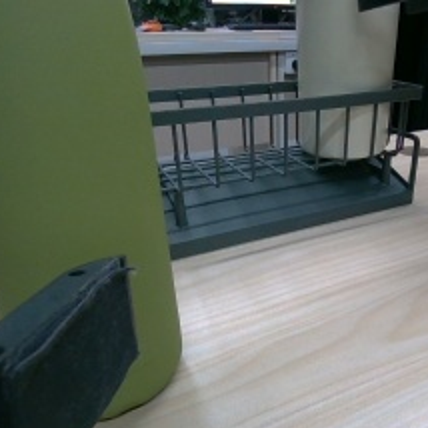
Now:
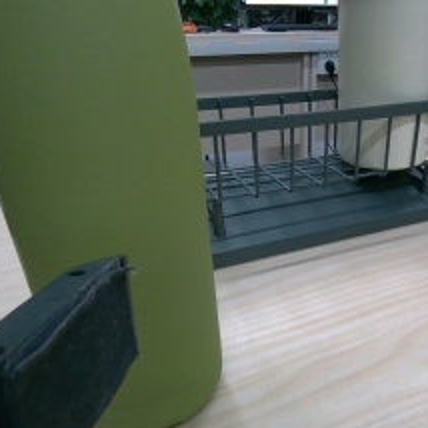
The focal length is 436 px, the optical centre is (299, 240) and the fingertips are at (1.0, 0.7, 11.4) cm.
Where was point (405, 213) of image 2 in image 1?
[366, 201]
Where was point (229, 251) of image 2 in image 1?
[189, 241]
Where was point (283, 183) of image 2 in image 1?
[244, 173]
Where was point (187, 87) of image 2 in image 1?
[137, 77]
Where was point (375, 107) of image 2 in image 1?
[332, 96]
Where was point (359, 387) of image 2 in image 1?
[317, 364]
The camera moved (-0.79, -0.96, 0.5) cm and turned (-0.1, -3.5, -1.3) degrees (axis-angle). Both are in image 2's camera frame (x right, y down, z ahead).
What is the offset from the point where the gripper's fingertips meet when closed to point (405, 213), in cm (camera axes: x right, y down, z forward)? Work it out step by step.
Same point in image 1: (366, 201)
Lens distortion: small, but there's too little parallax to triangulate reliably
Depth ≈ 36.7 cm
Right of the camera = (x - centre x) · depth / focal length = (405 - 299) · 36.7 / 436 = 8.9 cm
Down from the camera = (y - centre y) · depth / focal length = (213 - 240) · 36.7 / 436 = -2.3 cm
From the fingertips = (right, down, depth) - fingertips = (8.9, -2.3, 36.7) - (1.0, 0.7, 11.4) = (7.9, -3.0, 25.3) cm
Between the fingers? no
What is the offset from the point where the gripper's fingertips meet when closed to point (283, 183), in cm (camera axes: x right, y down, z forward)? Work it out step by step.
Same point in image 1: (244, 173)
Lens distortion: small, but there's too little parallax to triangulate reliably
Depth ≈ 34.4 cm
Right of the camera = (x - centre x) · depth / focal length = (283 - 299) · 34.4 / 436 = -1.3 cm
Down from the camera = (y - centre y) · depth / focal length = (183 - 240) · 34.4 / 436 = -4.5 cm
From the fingertips = (right, down, depth) - fingertips = (-1.3, -4.5, 34.4) - (1.0, 0.7, 11.4) = (-2.3, -5.2, 23.0) cm
Between the fingers? no
